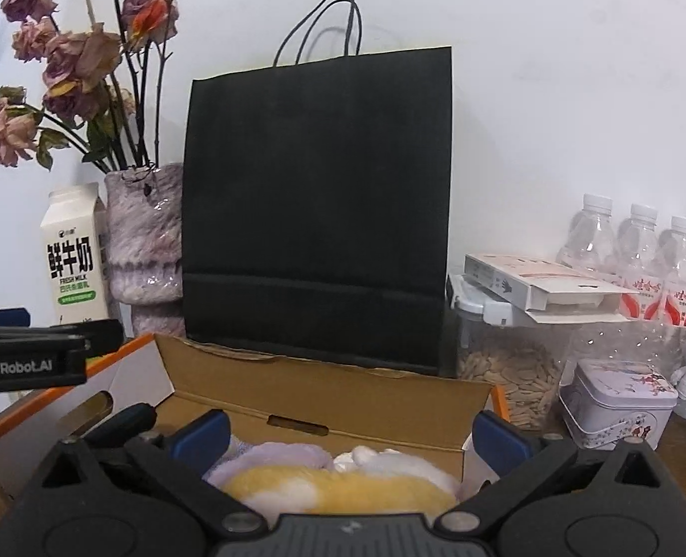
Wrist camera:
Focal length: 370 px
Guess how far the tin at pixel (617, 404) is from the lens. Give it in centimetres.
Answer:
24.0
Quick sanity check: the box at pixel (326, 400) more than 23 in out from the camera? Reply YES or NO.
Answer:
NO
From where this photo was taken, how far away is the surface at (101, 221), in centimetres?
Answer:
35.1
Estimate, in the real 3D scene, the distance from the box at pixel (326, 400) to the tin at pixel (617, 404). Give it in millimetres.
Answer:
256
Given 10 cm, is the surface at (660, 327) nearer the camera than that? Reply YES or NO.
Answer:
NO
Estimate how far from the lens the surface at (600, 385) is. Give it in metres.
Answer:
0.258
